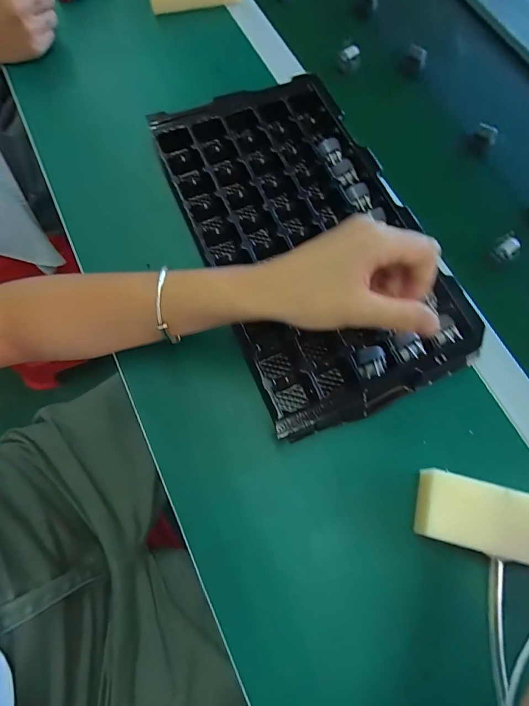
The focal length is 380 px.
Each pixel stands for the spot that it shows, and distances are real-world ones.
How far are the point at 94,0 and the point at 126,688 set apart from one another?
806mm

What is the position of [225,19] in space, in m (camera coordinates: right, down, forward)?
(-0.054, -0.455, 0.517)

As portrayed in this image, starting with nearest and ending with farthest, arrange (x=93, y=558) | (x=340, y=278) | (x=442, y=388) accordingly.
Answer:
1. (x=340, y=278)
2. (x=442, y=388)
3. (x=93, y=558)

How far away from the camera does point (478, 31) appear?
954mm

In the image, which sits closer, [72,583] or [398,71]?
[72,583]

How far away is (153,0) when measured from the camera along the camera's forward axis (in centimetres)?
48.4

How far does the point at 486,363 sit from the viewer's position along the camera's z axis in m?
0.353

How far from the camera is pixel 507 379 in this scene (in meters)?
0.351

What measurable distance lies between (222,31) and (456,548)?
670mm

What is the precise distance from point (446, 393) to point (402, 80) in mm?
432

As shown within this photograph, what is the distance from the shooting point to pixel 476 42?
0.979 meters

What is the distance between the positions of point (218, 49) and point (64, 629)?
2.322 ft

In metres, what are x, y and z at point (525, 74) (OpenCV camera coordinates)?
(0.672, -0.715, 0.975)

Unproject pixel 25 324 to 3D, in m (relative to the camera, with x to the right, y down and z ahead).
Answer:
(-0.179, -0.021, 0.284)

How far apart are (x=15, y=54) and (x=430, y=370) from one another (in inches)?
22.88

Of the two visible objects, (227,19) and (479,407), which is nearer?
(479,407)

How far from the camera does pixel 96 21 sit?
19.42 inches

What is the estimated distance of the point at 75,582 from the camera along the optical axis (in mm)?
355

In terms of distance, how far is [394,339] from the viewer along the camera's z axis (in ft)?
1.101

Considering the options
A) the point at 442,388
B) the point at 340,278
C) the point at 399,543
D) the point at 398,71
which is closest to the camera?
the point at 340,278

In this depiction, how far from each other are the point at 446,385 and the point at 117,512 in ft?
1.261

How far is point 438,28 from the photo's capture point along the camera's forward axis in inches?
38.62

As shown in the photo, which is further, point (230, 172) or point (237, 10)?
point (237, 10)
